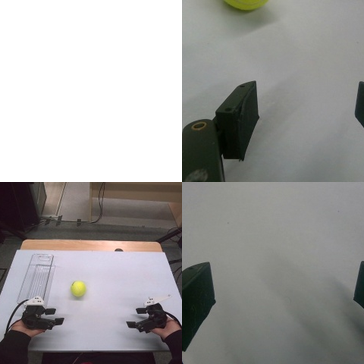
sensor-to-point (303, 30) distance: 202 millimeters.
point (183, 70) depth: 143 millimeters.
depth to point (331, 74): 183 millimeters.
